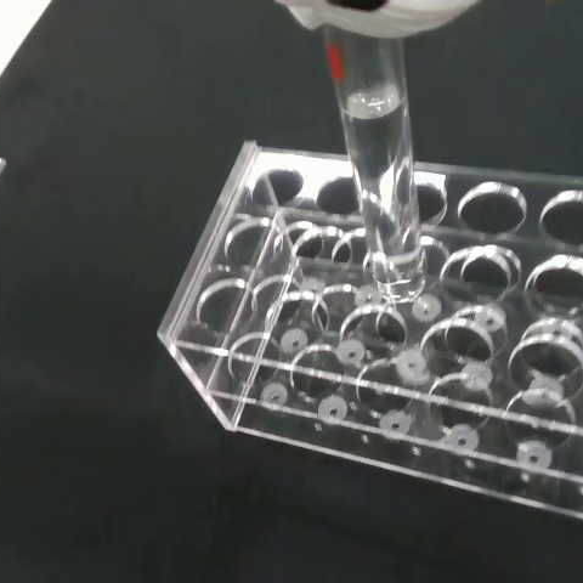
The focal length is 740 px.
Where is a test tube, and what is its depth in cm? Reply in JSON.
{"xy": [366, 63], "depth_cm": 16.0}
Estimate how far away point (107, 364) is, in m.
0.317
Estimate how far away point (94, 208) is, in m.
0.368
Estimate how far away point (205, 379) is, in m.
0.258
